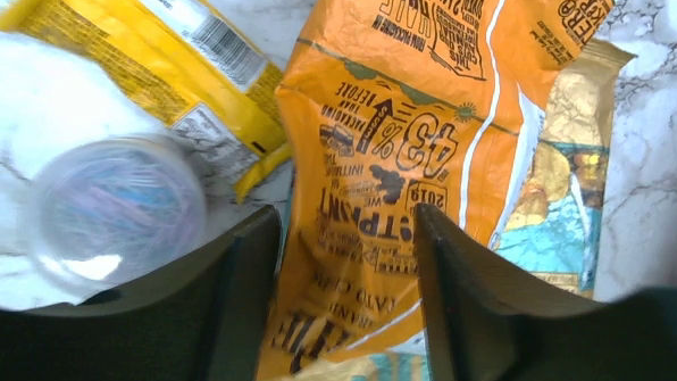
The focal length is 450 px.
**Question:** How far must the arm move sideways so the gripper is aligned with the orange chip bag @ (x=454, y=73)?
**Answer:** 4.2 cm right

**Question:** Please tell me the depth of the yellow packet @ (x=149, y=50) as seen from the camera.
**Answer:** ~18.0 cm

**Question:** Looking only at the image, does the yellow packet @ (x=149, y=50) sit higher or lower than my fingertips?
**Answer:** higher

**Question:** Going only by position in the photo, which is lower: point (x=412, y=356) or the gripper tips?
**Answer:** point (x=412, y=356)

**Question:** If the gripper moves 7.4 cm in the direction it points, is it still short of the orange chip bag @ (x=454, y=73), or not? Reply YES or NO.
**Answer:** NO

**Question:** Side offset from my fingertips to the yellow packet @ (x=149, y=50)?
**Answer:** 8.1 cm left

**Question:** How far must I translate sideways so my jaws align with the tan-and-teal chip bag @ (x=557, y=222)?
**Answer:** 12.1 cm right

